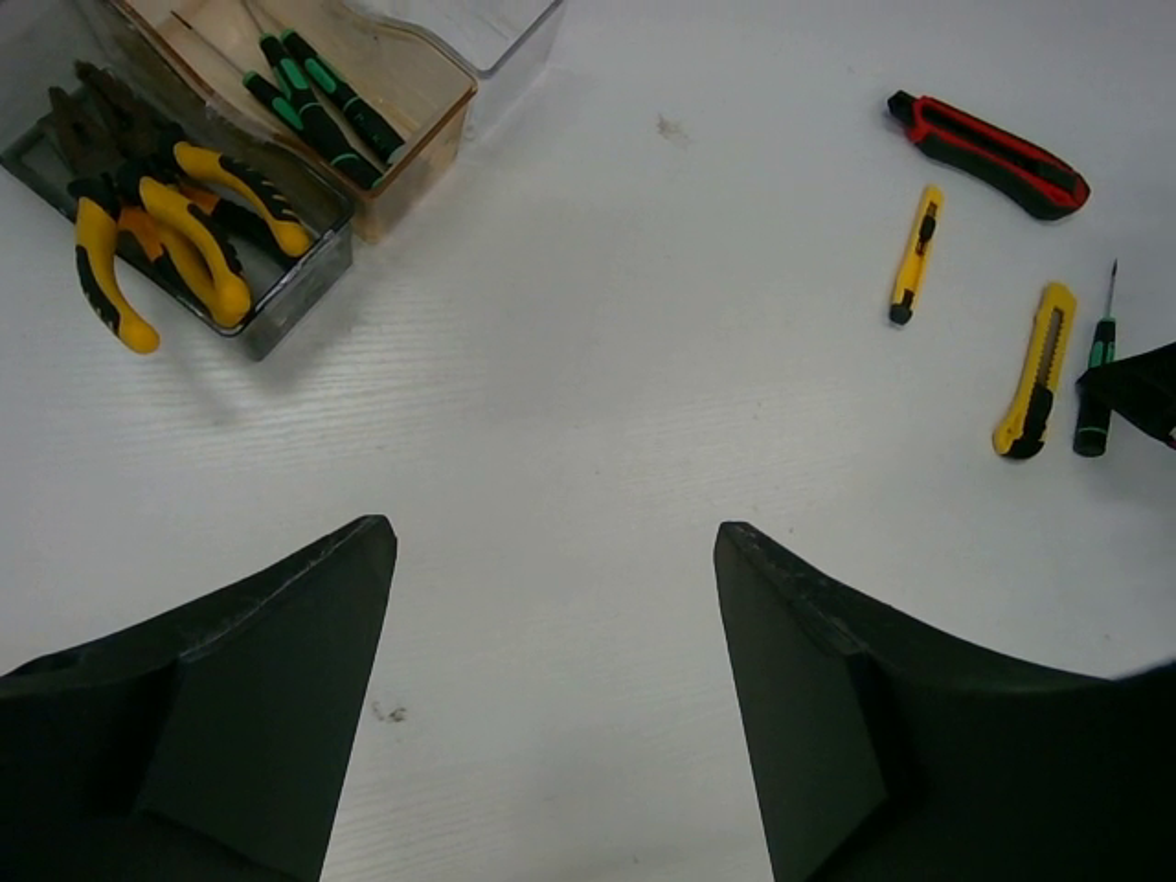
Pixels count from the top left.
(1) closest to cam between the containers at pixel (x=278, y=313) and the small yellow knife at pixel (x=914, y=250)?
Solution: The containers.
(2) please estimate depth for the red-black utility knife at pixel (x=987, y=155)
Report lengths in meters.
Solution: 0.456 m.
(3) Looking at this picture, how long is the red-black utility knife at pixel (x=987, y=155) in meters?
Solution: 0.150 m.
